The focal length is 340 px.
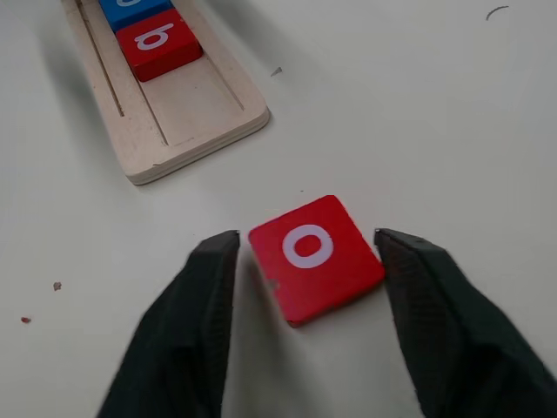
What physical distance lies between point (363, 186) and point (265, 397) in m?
0.078

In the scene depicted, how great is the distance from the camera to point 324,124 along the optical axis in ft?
0.476

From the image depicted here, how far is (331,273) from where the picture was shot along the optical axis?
0.099m

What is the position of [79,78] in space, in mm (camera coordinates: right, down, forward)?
(-103, -69, 181)

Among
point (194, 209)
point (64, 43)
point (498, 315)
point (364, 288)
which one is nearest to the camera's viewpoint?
point (498, 315)

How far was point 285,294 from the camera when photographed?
9.7cm

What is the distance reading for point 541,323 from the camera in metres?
0.101

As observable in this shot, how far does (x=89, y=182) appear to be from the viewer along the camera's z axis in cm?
14.8

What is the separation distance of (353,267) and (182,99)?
0.350 ft

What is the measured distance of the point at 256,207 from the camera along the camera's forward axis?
0.129 meters

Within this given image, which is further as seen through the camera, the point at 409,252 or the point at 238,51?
the point at 238,51

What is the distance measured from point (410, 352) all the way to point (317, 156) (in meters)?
0.080

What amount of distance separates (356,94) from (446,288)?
0.351 ft

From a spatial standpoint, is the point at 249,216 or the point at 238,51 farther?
the point at 238,51

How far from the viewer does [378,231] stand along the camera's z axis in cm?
10.6

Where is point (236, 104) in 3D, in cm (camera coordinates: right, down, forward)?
(-1.6, -4.5, 14.9)

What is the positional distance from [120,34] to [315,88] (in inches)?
4.00

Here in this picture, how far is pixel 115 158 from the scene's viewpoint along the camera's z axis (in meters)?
0.153

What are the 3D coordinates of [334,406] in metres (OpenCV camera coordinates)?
(0.017, 0.055, 0.096)

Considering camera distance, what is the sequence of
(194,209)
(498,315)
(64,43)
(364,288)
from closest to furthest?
(498,315), (364,288), (194,209), (64,43)

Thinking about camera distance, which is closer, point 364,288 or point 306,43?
point 364,288

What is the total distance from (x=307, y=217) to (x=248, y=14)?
0.139m

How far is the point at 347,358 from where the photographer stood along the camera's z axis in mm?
102
